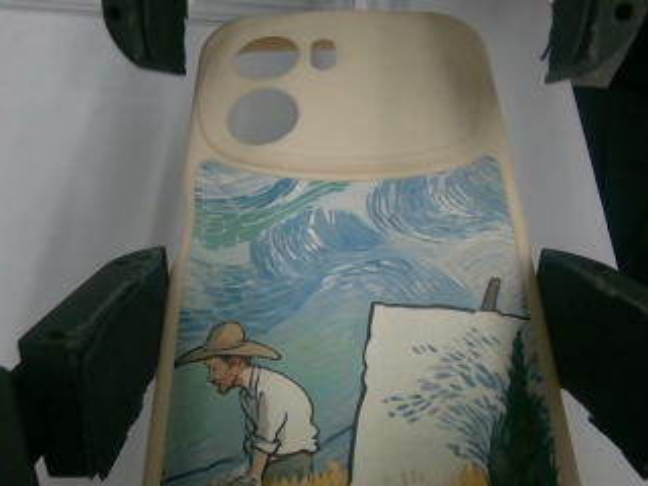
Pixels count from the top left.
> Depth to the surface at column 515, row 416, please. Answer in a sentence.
From the viewpoint of this photo, the surface at column 515, row 416 is 76 millimetres away.
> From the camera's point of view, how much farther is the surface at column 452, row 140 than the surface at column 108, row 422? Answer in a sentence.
The camera's distance to the surface at column 452, row 140 is greater than its distance to the surface at column 108, row 422 by 32 millimetres.
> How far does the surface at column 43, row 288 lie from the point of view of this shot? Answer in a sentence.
The range from the camera to the surface at column 43, row 288 is 187 millimetres.
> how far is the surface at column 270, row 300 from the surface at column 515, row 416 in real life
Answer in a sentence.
A straight line from the surface at column 515, row 416 to the surface at column 270, row 300 would be 47 millimetres long.
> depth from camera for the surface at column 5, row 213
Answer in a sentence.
The camera sees the surface at column 5, row 213 at a depth of 199 millimetres.
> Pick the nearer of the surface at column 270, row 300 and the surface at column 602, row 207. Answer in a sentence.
Looking at the surface at column 270, row 300 and the surface at column 602, row 207, what sits nearer the lens is the surface at column 270, row 300.
